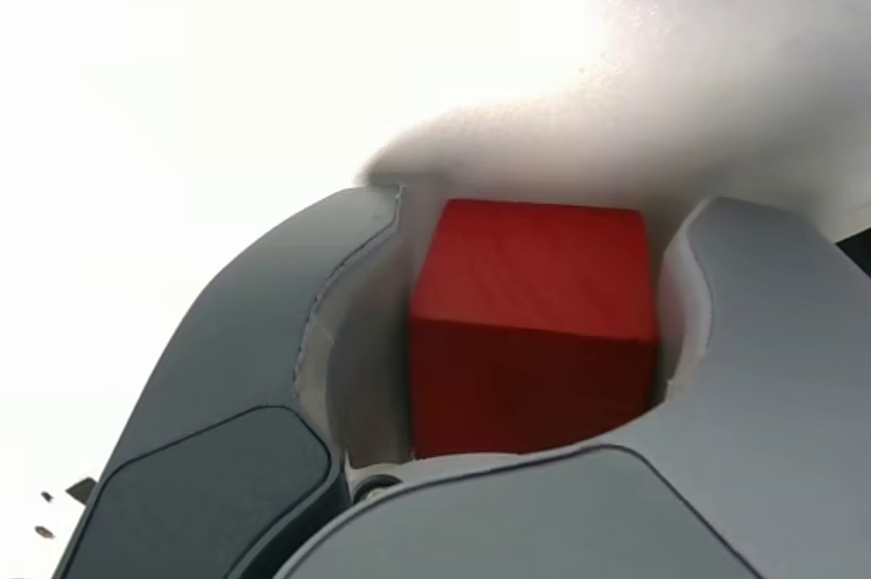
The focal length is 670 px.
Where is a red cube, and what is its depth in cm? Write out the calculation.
Position in the image: (532, 314)
Edges: (409, 330), (654, 318)
Span in the image = sqrt((654 - 409)^2 + (330 - 318)^2) = 245 px
Actual span ≈ 3.8 cm
Distance = focal length * actual span / span in the image = 670 * 3.8 / 245 = 10.4 cm
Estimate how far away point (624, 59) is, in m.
0.116
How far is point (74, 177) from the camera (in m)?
0.160
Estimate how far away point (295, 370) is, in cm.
8.0
